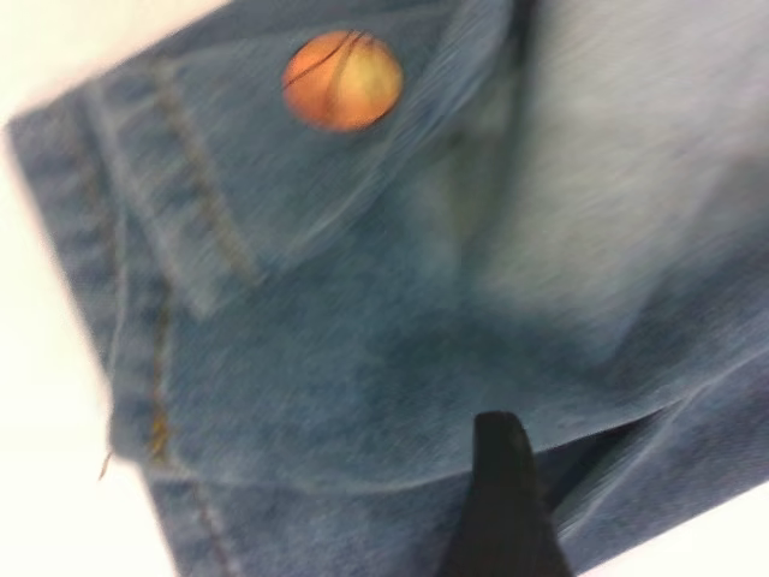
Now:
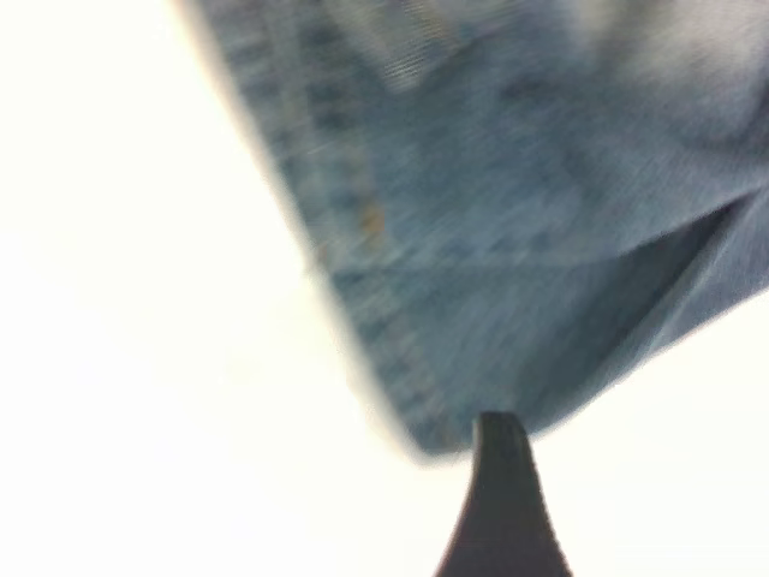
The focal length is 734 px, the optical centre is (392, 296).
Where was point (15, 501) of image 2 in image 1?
out of view
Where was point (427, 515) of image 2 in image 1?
out of view
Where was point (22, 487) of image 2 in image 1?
out of view
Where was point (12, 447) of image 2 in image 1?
out of view
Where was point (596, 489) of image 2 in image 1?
out of view
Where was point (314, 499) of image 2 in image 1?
out of view
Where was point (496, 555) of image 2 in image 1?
on the gripper
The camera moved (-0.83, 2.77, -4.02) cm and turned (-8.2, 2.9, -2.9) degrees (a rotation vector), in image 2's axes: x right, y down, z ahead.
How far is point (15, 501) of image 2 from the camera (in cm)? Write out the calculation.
Match in image 1: out of view, so can't triangulate
Depth ≈ 24.1 cm
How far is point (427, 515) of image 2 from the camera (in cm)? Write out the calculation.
Match in image 1: out of view, so can't triangulate
Depth ≈ 23.2 cm
